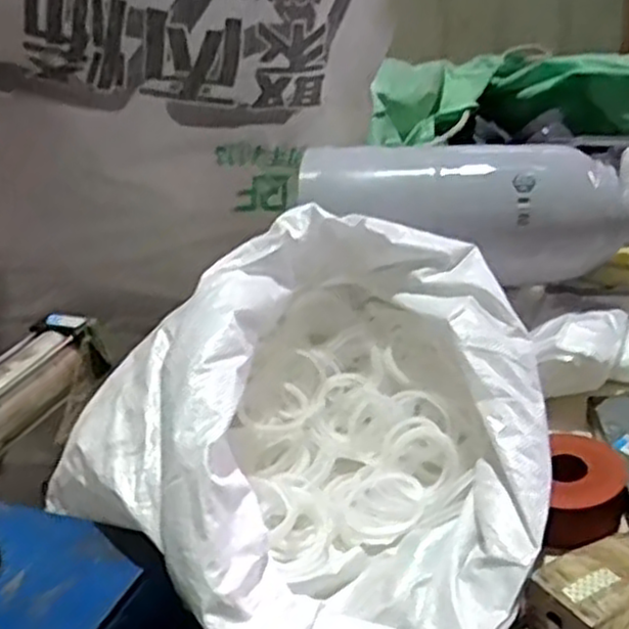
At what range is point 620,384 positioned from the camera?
30.95 inches

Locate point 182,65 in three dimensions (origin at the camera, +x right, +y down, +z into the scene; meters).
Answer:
(-0.130, -0.247, 0.837)

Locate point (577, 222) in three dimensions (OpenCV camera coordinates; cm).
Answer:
(26.4, -9.2, 78.1)

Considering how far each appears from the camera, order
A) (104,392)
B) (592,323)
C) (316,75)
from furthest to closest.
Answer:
(316,75)
(592,323)
(104,392)

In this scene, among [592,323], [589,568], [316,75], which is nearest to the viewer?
[589,568]

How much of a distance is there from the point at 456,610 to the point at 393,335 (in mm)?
306

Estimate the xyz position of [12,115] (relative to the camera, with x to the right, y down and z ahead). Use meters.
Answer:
(-0.305, -0.200, 0.863)

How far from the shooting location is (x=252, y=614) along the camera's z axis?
529 mm

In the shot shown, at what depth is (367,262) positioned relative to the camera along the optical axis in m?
0.717

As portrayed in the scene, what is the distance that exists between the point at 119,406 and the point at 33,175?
0.350 m

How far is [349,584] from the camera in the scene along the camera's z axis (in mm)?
596

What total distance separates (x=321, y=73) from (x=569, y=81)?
1.333 meters

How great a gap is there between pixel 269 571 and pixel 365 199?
0.433 m

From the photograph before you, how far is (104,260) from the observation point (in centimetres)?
93.6

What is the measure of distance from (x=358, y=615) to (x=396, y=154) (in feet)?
1.506

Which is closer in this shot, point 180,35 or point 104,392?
point 104,392

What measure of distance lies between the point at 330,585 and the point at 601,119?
1712mm

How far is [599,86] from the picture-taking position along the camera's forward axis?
1.985 meters

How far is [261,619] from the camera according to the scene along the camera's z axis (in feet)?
1.742

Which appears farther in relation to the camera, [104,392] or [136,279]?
[136,279]

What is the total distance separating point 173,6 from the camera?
0.804 meters

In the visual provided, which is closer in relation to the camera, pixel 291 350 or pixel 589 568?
pixel 589 568

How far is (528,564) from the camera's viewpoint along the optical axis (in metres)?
0.537
